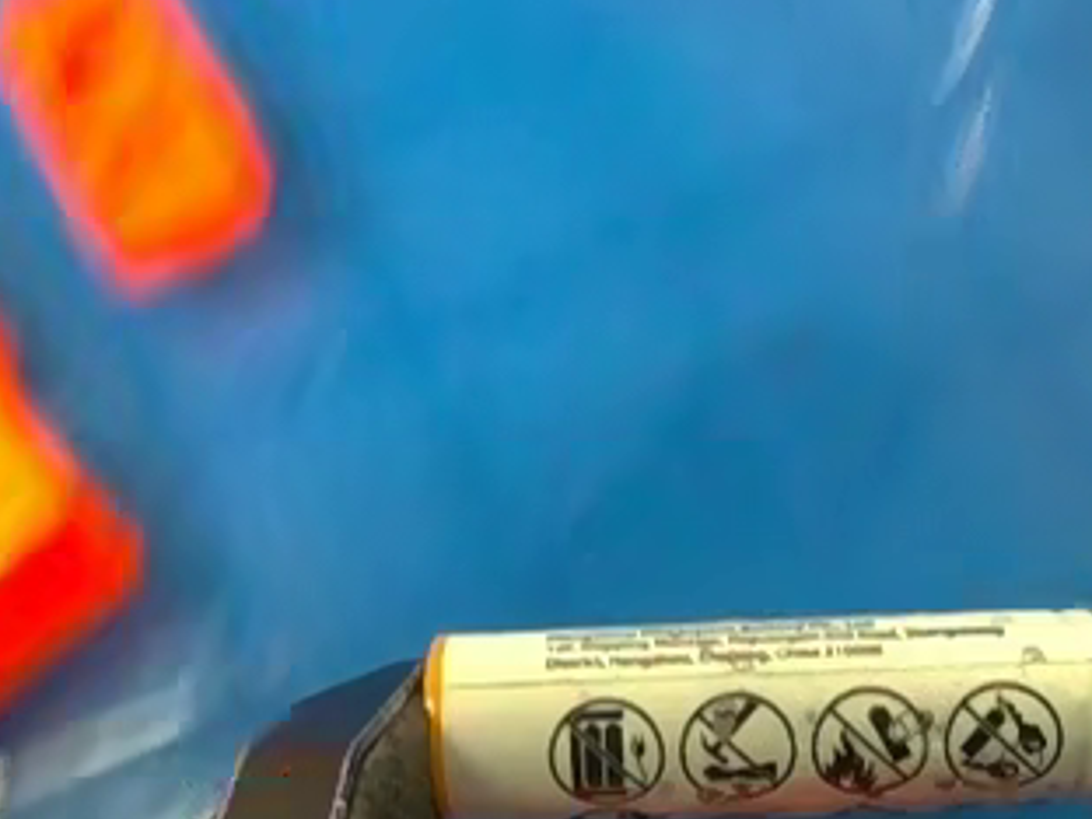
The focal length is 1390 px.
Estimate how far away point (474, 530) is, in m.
0.13
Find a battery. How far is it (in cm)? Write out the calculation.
Position in the image: (869, 712)
Endpoints: (776, 626), (783, 815)
Span in pixels = sqrt((783 - 776)**2 + (815 - 626)**2) = 189 px
True span ~ 1.3 cm
Distance from the camera = focal length * true span / span in pixels = 1390 * 1.3 / 189 = 9.6 cm
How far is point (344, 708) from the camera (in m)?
0.09
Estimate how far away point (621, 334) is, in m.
0.14
